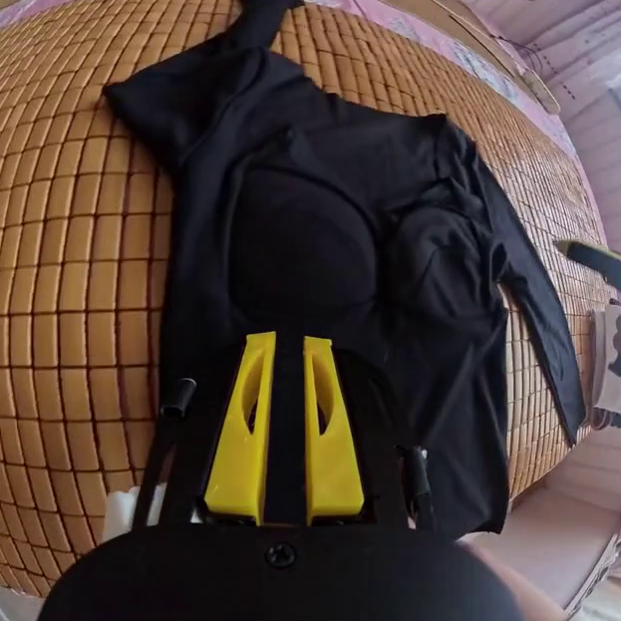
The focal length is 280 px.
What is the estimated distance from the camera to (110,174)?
206mm

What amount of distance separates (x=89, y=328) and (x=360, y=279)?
0.235 m

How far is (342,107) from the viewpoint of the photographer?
30.9cm

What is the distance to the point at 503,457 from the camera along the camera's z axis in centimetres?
30.0

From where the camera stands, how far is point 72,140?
0.193 meters

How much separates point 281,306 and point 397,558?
0.643 feet

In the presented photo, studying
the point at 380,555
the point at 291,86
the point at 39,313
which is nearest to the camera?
the point at 380,555

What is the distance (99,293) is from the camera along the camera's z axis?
190 mm

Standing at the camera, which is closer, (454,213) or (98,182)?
(98,182)

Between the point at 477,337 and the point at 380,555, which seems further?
the point at 477,337

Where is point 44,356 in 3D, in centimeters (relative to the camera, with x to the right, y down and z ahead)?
(-21.6, 3.3, 16.3)

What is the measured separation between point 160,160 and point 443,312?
317mm

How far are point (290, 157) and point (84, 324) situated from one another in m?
0.240

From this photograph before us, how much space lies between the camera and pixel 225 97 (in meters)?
0.228

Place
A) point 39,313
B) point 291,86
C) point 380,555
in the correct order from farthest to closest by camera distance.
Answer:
point 291,86 → point 39,313 → point 380,555

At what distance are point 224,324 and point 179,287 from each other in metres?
0.045

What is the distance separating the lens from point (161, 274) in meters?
0.212

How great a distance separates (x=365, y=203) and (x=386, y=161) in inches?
3.36

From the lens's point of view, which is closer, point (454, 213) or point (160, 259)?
point (160, 259)

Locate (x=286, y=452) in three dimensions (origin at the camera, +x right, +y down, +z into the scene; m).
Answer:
(-0.019, 0.115, 0.211)

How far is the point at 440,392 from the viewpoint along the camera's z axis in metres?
0.277

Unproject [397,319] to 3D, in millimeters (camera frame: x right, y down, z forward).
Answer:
(84, 8, 266)

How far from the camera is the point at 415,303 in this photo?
268mm
